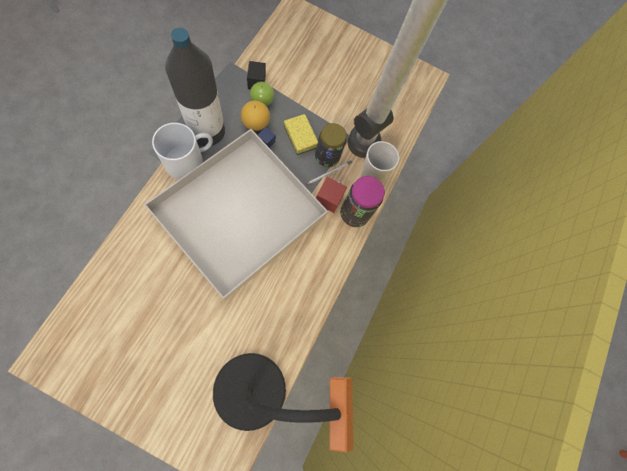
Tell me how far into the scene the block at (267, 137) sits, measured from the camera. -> 0.96 metres
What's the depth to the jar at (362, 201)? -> 0.81 metres
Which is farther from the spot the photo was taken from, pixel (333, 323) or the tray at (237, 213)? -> Pixel (333, 323)
